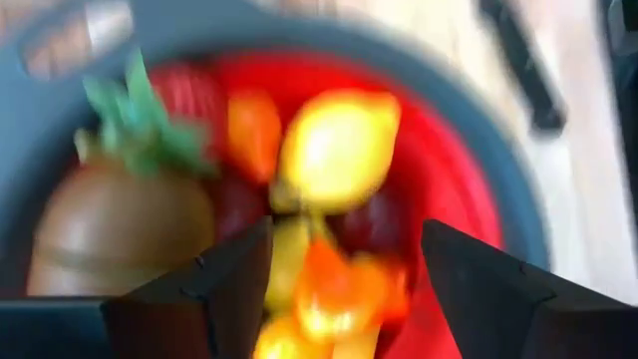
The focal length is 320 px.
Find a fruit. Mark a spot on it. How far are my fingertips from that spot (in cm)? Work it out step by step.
Where the fingertips would meet: at (351, 239), depth ≈ 11.0 cm
Fruit: at (337, 148), depth ≈ 12.3 cm
Forward = object depth - fingertip depth = 12.3 - 11.0 = 1.3 cm
Right of the fingertips ≈ -0.4 cm
Down from the fingertips ≈ -3.2 cm
Distance = sqrt(forward^2 + right^2 + down^2) = sqrt(1.3^2 + (-0.4)^2 + (-3.2)^2) = 3.5 cm
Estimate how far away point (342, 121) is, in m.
0.12
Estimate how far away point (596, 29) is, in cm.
25.2
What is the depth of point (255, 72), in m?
0.12
